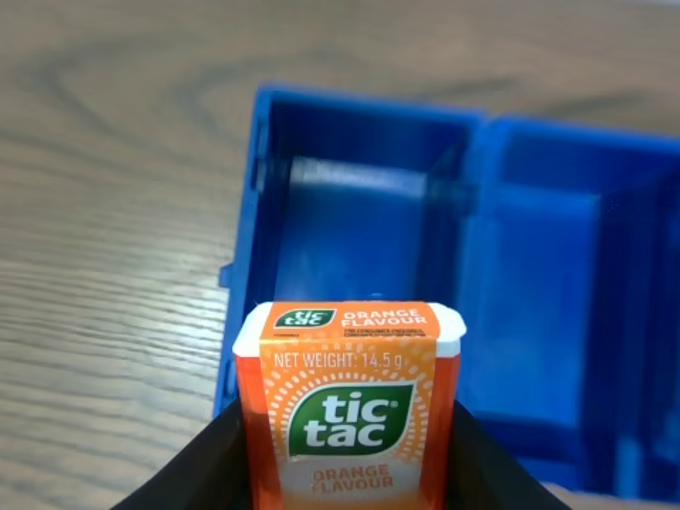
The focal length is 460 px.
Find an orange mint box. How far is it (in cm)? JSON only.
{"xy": [346, 363], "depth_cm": 7.0}
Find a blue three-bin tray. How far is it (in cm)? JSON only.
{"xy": [605, 241], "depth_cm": 26.1}
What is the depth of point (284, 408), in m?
0.073
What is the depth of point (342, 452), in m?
0.075
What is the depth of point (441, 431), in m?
0.078
